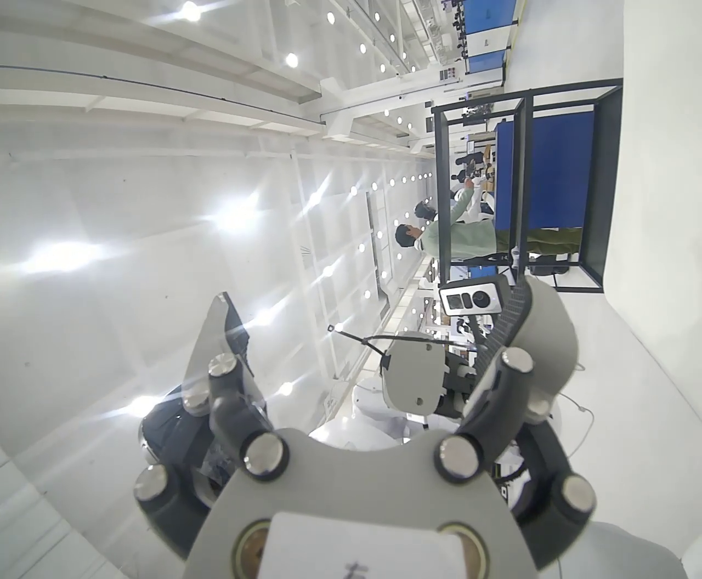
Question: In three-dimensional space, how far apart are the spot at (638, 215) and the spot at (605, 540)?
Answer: approximately 52.4 centimetres

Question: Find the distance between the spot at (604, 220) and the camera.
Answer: approximately 116.4 centimetres

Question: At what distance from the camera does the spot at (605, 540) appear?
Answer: approximately 32.6 centimetres

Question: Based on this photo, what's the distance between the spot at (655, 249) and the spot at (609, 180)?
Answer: approximately 105.9 centimetres

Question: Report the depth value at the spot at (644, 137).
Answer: approximately 41.0 centimetres

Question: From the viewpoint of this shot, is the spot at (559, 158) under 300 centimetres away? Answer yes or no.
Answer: yes

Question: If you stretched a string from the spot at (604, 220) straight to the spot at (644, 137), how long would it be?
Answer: approximately 98.4 centimetres

